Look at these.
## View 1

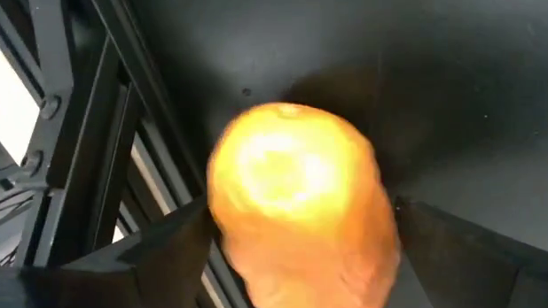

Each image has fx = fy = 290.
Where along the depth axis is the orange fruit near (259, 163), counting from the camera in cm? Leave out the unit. 8.4
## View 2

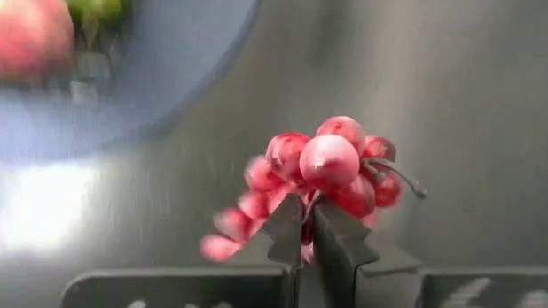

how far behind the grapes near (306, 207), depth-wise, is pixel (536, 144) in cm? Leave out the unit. 7.4
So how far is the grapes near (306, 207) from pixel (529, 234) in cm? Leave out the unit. 15.4
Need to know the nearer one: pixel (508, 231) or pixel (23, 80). pixel (508, 231)
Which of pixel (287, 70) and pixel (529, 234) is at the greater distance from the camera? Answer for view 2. pixel (287, 70)
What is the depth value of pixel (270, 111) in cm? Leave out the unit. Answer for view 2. 20.9
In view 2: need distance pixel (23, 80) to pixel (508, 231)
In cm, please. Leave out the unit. 39.5
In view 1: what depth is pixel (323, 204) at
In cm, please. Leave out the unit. 8.0
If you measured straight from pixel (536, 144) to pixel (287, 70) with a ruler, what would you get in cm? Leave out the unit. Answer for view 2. 16.5
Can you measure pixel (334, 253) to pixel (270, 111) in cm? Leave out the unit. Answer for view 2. 15.1
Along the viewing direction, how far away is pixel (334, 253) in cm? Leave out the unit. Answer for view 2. 7.0
